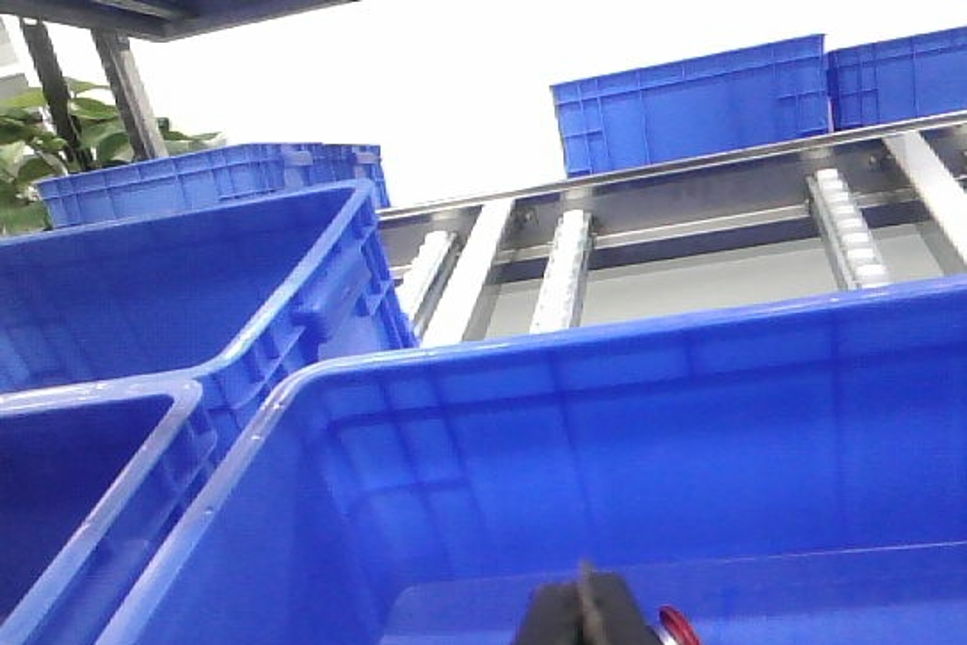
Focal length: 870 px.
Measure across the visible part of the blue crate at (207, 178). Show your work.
Actual span ≈ 72.9 cm
Opposite edges: (40, 192), (380, 171)
Span in pixels = sqrt((380 - 40)^2 + (192 - 171)^2) = 341 px
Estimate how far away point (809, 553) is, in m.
0.502
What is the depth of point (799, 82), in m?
1.375
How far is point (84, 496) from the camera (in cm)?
53.0
